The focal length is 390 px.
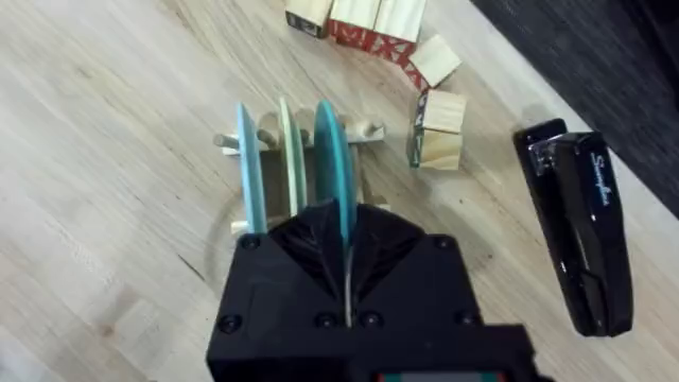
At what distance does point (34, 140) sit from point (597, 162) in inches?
16.52

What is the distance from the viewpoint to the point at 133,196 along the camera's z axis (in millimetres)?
310

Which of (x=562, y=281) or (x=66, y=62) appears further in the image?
(x=562, y=281)

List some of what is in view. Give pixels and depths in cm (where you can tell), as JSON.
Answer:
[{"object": "pale blue plate", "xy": [251, 169]}, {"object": "teal plate", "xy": [330, 159]}, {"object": "rack", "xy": [292, 143], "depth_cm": 21.6}]

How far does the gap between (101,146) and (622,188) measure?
17.05 inches

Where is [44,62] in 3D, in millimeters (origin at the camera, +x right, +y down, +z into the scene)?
(-234, -96, 302)

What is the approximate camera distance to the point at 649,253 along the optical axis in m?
0.338

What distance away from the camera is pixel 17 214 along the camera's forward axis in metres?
0.306

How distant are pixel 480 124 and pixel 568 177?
79mm

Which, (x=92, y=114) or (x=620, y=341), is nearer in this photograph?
(x=92, y=114)

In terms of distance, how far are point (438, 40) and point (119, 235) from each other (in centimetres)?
29.2

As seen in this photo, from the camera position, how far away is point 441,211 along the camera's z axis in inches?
12.81

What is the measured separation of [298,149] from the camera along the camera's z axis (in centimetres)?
22.0

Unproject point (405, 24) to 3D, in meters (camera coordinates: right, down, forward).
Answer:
(0.041, -0.107, 0.257)

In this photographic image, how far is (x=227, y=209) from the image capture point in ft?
1.034

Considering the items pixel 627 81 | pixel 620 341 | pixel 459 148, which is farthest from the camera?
pixel 627 81

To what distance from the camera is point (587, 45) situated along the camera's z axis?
3.957 ft

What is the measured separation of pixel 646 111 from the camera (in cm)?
122.5
